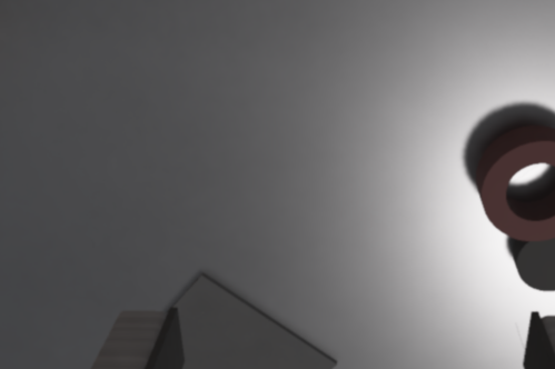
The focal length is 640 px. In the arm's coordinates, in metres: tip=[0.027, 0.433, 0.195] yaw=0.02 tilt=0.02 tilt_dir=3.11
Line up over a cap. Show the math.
Cap: pixel (552, 261)
Where the gripper would land: (365, 27)
Error right in the image ≈ 0.101 m
Error up in the image ≈ -0.121 m
Image right, in the arm's axes = (cos(yaw), sin(yaw)) = (cos(0.02), sin(0.02)) = (1.000, 0.020)
Image up, in the arm's axes = (-sin(yaw), cos(yaw)) = (-0.020, 1.000)
Move = error right × image right + error up × image up = 0.101 × (1.000, 0.020) + (-0.121) × (-0.020, 1.000) = (0.103, -0.119) m
Goal = tip + move = (0.027, 0.433) + (0.103, -0.119) = (0.130, 0.314) m
Length of the move = √(0.103² + (-0.119)²) = 0.157 m
Already lined up (within 0.02 m)? 0.157 ≥ 0.02, so no
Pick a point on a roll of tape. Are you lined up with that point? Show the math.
Roll of tape: pixel (547, 209)
Where the gripper would land: (365, 27)
Error right in the image ≈ 0.094 m
Error up in the image ≈ -0.090 m
Image right, in the arm's axes = (cos(yaw), sin(yaw)) = (cos(0.02), sin(0.02)) = (1.000, 0.020)
Image up, in the arm's axes = (-sin(yaw), cos(yaw)) = (-0.020, 1.000)
Move = error right × image right + error up × image up = 0.094 × (1.000, 0.020) + (-0.090) × (-0.020, 1.000) = (0.096, -0.088) m
Goal = tip + move = (0.027, 0.433) + (0.096, -0.088) = (0.123, 0.345) m
Length of the move = √(0.096² + (-0.088)²) = 0.130 m
Lined up (within 0.02 m)? 0.130 ≥ 0.02, so no
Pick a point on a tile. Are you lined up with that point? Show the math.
Tile: pixel (239, 357)
Where the gripper would land: (365, 27)
Error right in the image ≈ -0.073 m
Error up in the image ≈ -0.201 m
Image right, in the arm's axes = (cos(yaw), sin(yaw)) = (cos(0.02), sin(0.02)) = (1.000, 0.020)
Image up, in the arm's axes = (-sin(yaw), cos(yaw)) = (-0.020, 1.000)
Move = error right × image right + error up × image up = -0.073 × (1.000, 0.020) + (-0.201) × (-0.020, 1.000) = (-0.069, -0.202) m
Goal = tip + move = (0.027, 0.433) + (-0.069, -0.202) = (-0.042, 0.231) m
Length of the move = √((-0.069)² + (-0.202)²) = 0.213 m
Lined up (within 0.02 m)? 0.213 ≥ 0.02, so no
